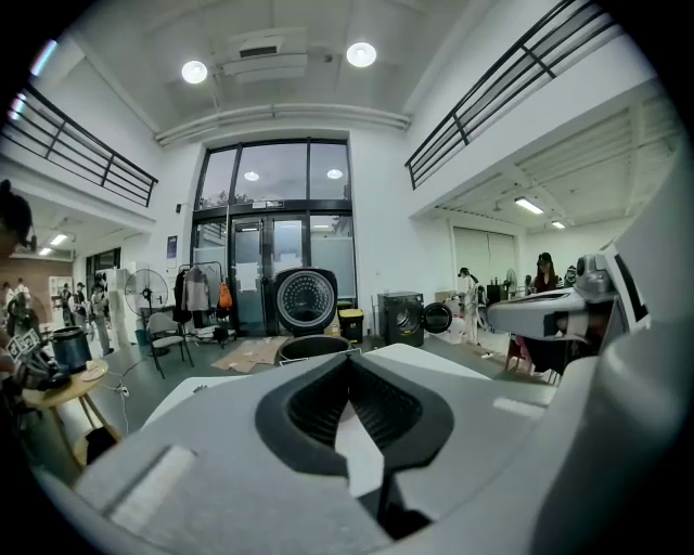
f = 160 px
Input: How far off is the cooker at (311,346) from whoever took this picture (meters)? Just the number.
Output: 0.59
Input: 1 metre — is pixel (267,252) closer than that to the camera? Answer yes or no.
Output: no
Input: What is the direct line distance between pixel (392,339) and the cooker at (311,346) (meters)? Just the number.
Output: 1.99
